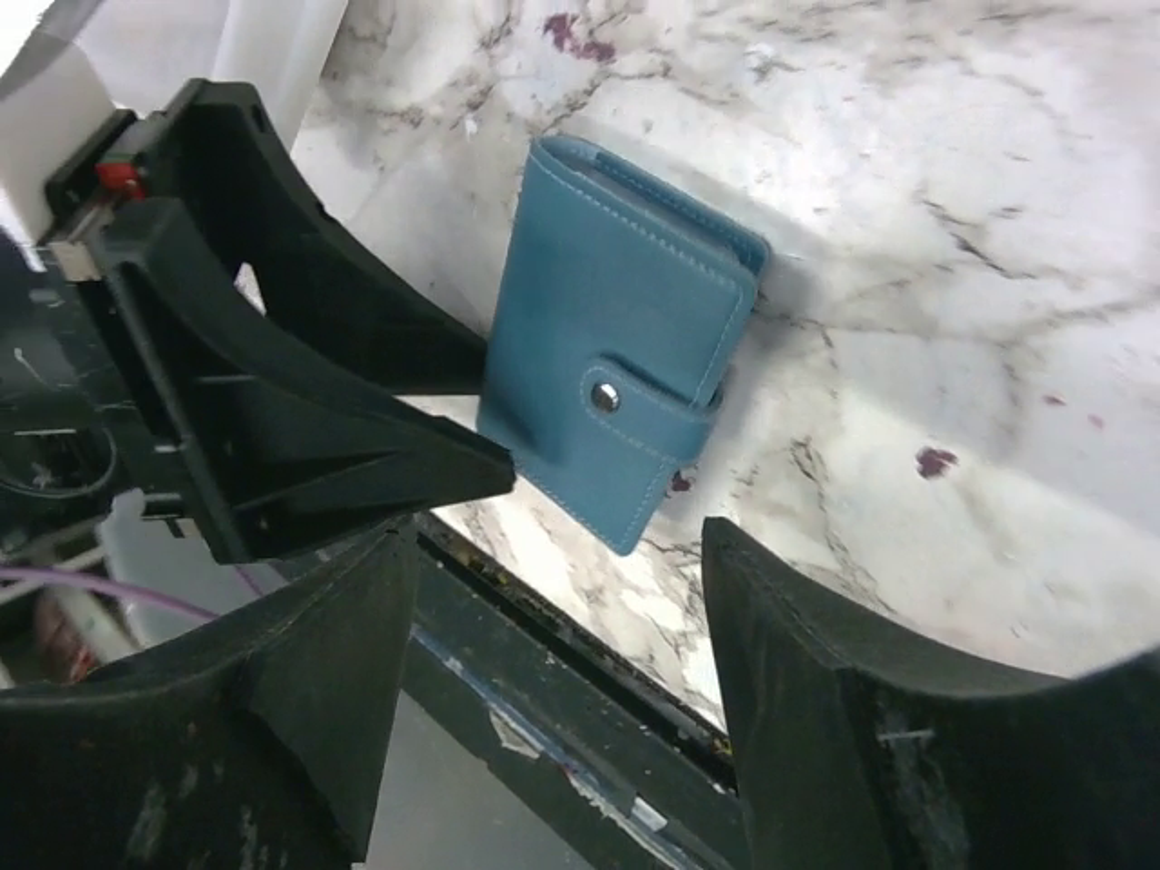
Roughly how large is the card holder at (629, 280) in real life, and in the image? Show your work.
True size ≈ 10.6 cm
Edges: (551, 496), (657, 180)
Size in the image = sqrt((657 - 551)^2 + (496 - 180)^2) = 333 px
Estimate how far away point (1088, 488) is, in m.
0.15
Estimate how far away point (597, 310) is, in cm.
19.6
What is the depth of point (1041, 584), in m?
0.17
